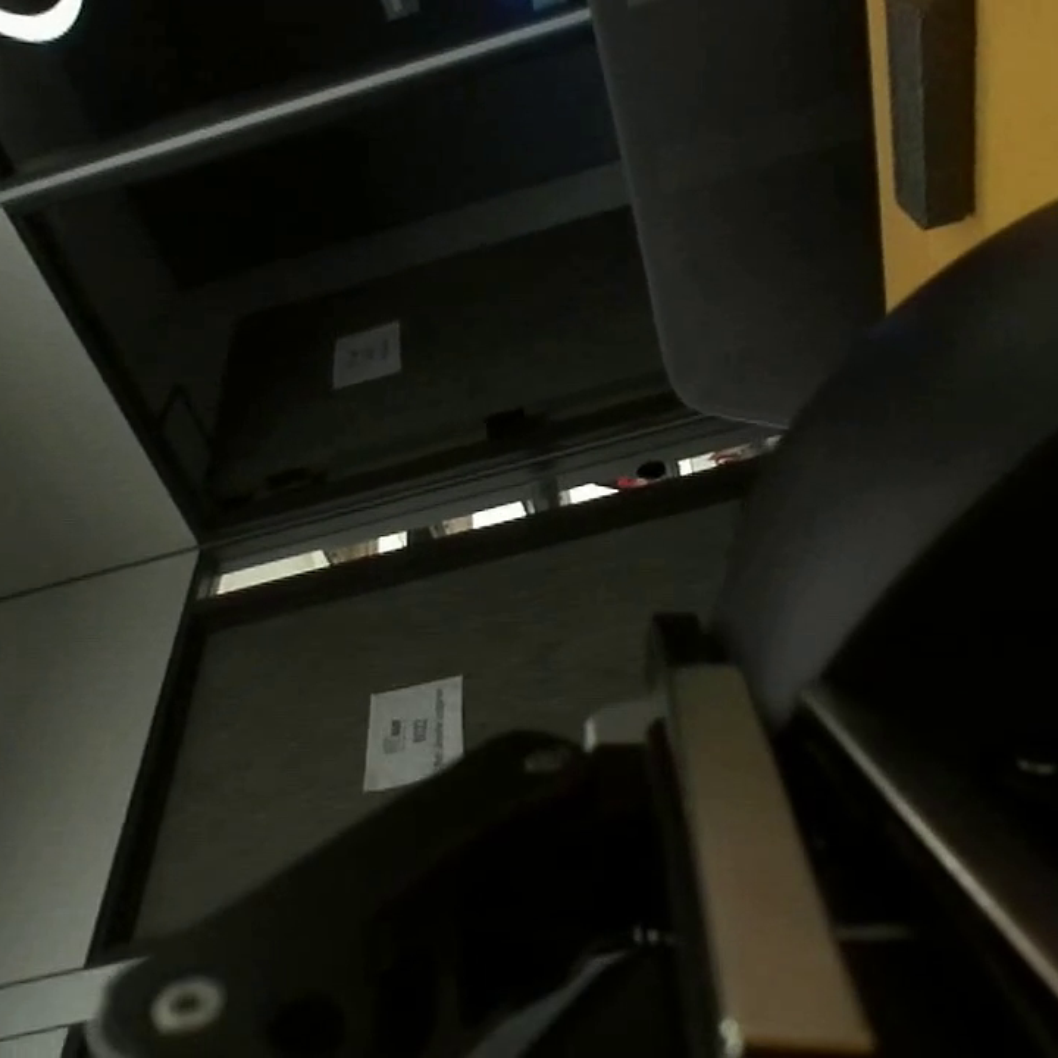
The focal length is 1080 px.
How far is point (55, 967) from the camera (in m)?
2.115
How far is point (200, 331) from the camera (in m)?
3.682
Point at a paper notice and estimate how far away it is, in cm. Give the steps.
Location: (415, 733)
Edge pixels: (368, 745), (463, 723)
Size in pixels = √((463 − 368)² + (745 − 723)²) = 98 px
Real size ≈ 22.0 cm
Distance = focal length × real size / size in pixels = 1080 × 22.0 / 98 = 242.4 cm
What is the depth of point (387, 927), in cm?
9.3
